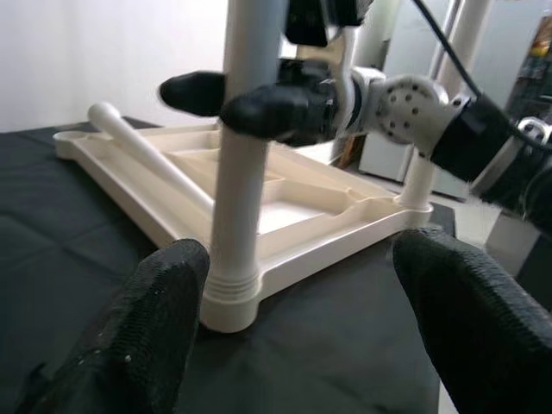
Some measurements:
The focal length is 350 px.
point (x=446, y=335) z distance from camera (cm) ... 7.5
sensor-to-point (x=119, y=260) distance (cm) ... 34.8
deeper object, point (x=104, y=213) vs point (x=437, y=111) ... point (x=104, y=213)
